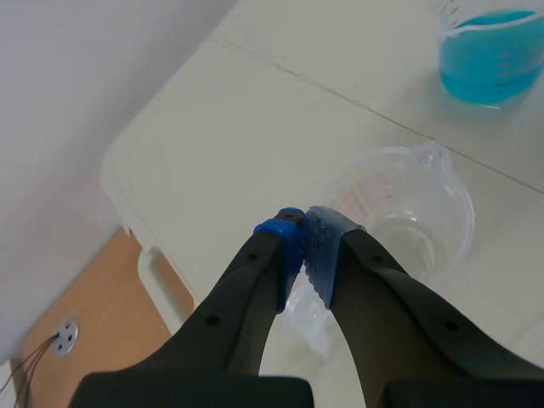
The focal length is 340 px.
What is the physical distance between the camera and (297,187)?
329 millimetres

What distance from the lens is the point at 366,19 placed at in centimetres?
37.8

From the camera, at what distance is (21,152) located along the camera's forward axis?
55.7 cm

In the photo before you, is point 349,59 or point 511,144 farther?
point 349,59

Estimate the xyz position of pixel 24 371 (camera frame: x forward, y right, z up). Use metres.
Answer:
(0.702, -0.532, -0.343)

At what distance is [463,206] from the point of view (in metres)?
0.178

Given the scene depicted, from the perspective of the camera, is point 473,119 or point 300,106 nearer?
point 473,119

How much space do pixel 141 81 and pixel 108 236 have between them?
0.355 metres

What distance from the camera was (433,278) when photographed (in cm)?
24.3

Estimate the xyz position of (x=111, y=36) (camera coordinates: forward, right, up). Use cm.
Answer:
(55.1, -27.2, 29.0)

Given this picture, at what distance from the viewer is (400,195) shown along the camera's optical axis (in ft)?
0.779

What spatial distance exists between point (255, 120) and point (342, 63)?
0.115 m

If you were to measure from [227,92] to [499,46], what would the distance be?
0.303 m

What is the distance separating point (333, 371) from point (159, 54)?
607 mm

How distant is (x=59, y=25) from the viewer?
502mm

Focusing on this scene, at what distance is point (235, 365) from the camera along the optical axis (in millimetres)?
62

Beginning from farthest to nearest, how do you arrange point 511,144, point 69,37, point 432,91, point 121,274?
point 121,274, point 69,37, point 432,91, point 511,144

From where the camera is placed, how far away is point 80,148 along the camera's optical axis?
61.5 cm

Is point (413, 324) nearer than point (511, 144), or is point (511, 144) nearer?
point (413, 324)

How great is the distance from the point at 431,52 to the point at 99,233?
71.1 cm

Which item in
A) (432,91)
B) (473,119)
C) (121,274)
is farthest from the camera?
(121,274)

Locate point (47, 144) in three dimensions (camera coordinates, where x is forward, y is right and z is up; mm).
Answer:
(576, -396, 116)

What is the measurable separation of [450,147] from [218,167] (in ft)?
0.780
